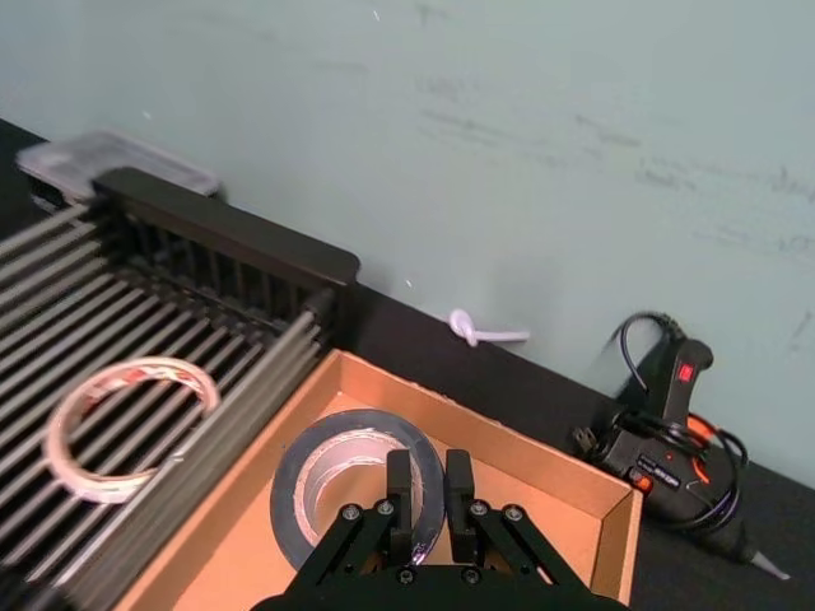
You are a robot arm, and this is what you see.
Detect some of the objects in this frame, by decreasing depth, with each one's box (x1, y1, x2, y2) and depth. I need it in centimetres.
1. clear plastic container: [17, 130, 219, 204]; 43.5 cm
2. white plastic hook: [448, 309, 530, 348]; 39.8 cm
3. black dish rack: [0, 169, 359, 610]; 39.3 cm
4. black glue gun: [573, 312, 790, 579]; 29.3 cm
5. white tape roll: [43, 356, 220, 503]; 28.7 cm
6. cardboard box: [117, 351, 641, 611]; 26.4 cm

